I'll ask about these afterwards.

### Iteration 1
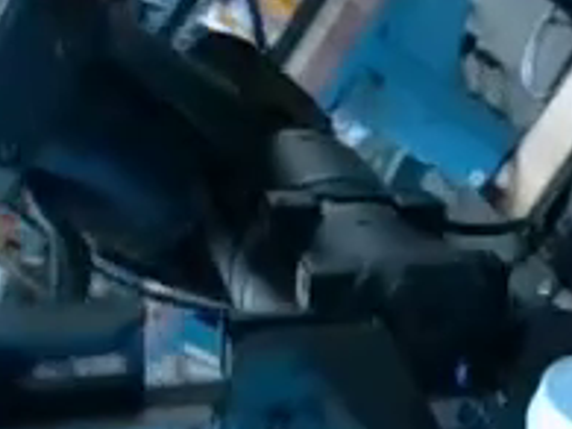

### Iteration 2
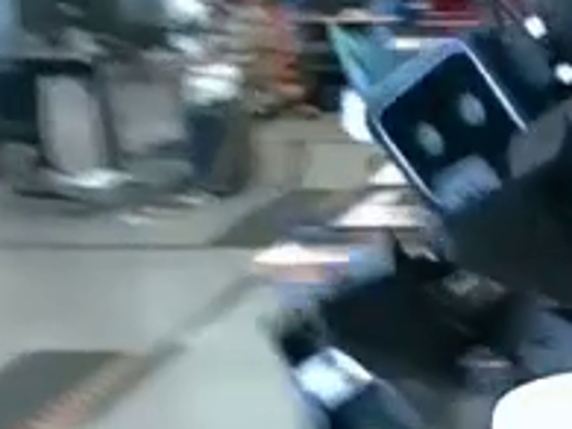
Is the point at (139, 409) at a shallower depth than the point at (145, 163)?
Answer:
Yep
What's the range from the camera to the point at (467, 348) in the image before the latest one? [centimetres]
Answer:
Approx. 22.0 centimeters
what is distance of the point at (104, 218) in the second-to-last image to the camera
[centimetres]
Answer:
Approx. 27.9 centimeters
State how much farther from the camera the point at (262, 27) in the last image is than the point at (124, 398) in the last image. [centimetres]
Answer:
Approx. 261.2 centimeters
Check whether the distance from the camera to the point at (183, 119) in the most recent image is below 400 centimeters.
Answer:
Nope
